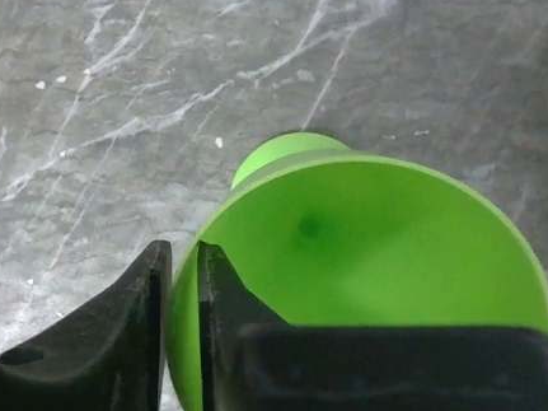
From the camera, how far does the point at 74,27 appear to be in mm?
257

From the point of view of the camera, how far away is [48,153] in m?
0.265

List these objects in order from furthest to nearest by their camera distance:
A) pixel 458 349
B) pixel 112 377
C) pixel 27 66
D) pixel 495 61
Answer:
1. pixel 495 61
2. pixel 27 66
3. pixel 112 377
4. pixel 458 349

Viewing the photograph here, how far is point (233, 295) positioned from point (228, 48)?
0.194 m

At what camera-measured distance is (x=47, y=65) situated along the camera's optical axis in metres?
0.258

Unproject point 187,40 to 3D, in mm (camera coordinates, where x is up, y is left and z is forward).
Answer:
(81, 43, 266)

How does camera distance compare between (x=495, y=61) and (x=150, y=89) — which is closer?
(x=150, y=89)

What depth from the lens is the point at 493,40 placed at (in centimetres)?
28.9

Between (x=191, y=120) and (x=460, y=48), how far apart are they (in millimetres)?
140

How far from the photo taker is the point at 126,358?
0.078m

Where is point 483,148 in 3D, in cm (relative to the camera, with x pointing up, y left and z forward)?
(3.0, -10.6, 29.8)

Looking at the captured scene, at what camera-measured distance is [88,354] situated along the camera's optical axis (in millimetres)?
73

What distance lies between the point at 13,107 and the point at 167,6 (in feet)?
0.299

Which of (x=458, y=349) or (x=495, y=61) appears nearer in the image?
(x=458, y=349)

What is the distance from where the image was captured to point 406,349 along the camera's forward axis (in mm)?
35

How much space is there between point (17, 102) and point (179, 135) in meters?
0.083

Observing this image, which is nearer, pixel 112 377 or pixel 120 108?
pixel 112 377

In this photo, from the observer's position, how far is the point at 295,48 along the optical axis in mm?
275

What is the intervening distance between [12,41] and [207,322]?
0.222 m

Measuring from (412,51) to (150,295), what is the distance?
8.68 inches

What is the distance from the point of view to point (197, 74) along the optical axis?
0.886ft

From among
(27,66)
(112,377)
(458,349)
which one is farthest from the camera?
(27,66)

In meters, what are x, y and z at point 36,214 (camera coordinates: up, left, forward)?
(-0.005, 0.122, 0.269)
